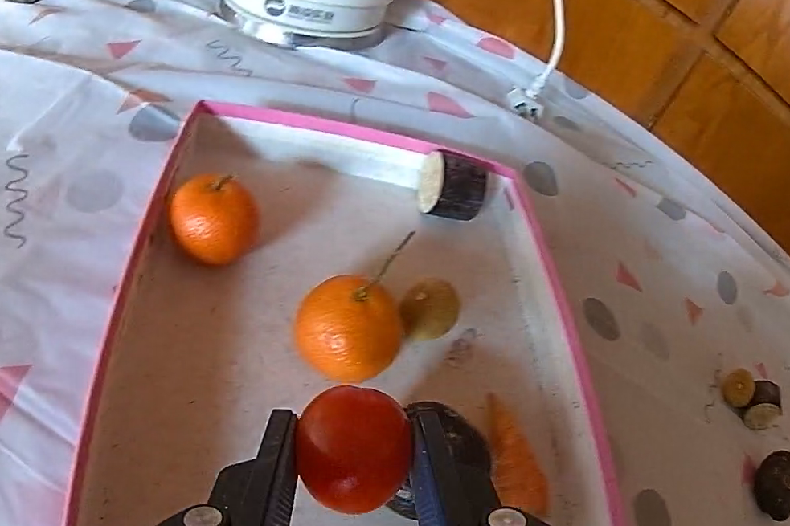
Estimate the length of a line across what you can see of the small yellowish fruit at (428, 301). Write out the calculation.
Physical span ≈ 2.5 cm
Endpoints: (424, 280), (437, 339)
Apparent span = √((437 - 424)² + (339 - 280)²) = 60 px
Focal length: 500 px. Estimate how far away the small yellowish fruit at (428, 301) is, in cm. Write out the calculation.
Distance from the camera = focal length × physical span / apparent span = 500 × 2.5 / 60 = 20.8 cm
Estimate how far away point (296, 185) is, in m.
0.253
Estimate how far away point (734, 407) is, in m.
0.273
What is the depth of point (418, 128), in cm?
30.7
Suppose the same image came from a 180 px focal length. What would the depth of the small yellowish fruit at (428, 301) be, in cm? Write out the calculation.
Distance from the camera = focal length × physical span / apparent span = 180 × 2.5 / 60 = 7.5 cm
